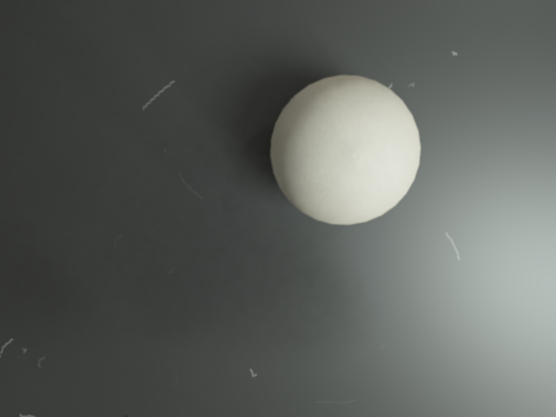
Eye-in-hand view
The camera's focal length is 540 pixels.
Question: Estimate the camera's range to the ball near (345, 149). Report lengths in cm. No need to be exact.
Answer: Approx. 13 centimeters.

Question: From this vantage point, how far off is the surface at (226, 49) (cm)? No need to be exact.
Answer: Approx. 17 centimeters.

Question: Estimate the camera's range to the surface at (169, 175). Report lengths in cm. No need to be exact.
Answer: Approx. 18 centimeters.

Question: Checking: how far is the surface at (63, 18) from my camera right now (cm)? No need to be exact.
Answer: Approx. 17 centimeters.

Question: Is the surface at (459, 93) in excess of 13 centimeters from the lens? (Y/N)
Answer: Y.

